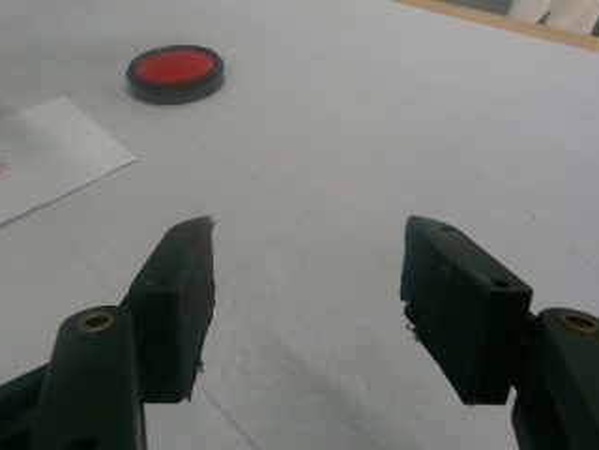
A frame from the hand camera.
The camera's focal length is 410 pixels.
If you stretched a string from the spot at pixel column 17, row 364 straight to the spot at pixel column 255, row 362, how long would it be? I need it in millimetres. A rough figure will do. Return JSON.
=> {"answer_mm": 86}
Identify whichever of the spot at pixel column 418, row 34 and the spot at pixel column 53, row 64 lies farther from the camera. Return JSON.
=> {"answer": "spot at pixel column 418, row 34"}
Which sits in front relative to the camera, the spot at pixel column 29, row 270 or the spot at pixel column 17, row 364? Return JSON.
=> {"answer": "spot at pixel column 17, row 364"}
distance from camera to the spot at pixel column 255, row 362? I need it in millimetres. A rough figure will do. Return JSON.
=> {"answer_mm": 144}
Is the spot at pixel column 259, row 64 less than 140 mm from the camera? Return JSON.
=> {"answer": false}
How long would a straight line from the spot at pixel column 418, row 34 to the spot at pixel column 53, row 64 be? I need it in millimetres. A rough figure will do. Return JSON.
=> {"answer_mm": 304}
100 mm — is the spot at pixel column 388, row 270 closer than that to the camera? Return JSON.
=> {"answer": false}
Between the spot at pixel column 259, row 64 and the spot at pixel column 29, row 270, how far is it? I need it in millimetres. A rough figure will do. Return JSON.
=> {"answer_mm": 222}
